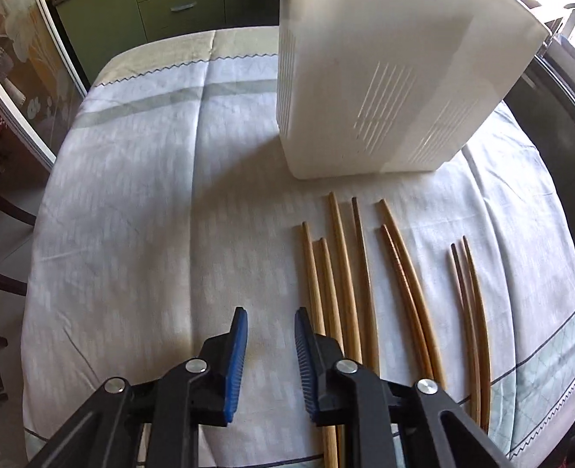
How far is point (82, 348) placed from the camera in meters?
0.119

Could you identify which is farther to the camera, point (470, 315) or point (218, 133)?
point (218, 133)

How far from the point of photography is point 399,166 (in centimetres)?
17.8

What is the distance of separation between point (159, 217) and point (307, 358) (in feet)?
0.422

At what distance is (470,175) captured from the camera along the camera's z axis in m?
0.201

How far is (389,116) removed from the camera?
12.6 cm

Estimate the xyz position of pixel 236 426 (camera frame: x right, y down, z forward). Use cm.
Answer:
(-2.6, 10.4, 11.5)

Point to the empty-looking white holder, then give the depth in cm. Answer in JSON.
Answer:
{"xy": [380, 98], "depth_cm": 11.3}

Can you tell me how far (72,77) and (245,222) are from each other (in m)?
1.490

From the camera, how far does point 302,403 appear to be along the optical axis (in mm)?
123

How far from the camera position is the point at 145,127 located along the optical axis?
0.189 metres

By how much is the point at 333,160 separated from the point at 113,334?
0.566 feet

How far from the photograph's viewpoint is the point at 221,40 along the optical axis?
0.256m

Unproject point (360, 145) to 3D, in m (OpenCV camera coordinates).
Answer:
(0.044, -0.053, 0.148)

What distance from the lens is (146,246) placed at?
15.0 centimetres

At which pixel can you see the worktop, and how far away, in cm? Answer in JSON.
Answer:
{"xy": [121, 227], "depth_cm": 15.3}

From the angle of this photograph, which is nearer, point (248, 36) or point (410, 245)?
point (410, 245)

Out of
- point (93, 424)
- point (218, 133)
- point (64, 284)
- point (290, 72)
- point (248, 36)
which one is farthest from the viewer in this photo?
point (248, 36)

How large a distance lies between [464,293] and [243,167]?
0.590ft
